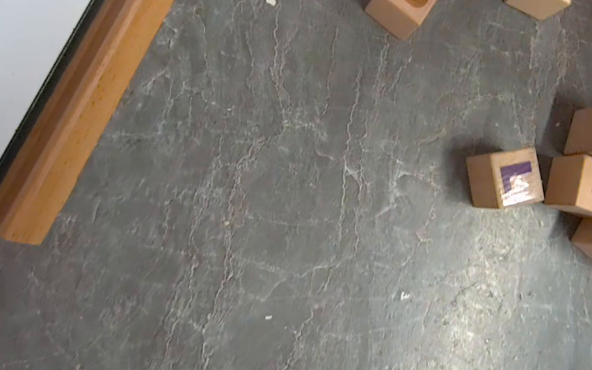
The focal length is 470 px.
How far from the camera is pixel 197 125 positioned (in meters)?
0.266

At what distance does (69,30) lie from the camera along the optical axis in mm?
204

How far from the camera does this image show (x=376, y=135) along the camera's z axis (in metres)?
0.279

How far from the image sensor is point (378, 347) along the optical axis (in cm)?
27.8

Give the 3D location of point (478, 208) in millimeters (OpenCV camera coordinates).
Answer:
(114, 13, 286)

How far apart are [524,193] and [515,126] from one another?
0.174 ft

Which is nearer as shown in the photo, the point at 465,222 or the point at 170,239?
the point at 170,239

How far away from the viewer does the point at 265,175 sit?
10.65 inches

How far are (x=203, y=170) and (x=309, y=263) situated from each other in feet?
0.255

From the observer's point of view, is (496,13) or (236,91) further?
(496,13)

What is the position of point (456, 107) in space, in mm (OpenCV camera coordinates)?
(102, -46, 286)

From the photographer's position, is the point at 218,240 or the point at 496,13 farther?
the point at 496,13

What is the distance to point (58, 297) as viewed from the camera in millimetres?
257

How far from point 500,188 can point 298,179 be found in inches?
4.51

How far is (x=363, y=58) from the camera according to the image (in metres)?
0.279

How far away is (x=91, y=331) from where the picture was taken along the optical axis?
0.258m

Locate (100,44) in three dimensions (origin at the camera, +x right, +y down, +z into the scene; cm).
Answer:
(-8.2, -5.7, 20.3)

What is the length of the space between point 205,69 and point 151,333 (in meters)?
0.136

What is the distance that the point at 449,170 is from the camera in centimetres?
28.5

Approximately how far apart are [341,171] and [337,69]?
0.057m

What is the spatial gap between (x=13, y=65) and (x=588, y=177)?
29.6 cm
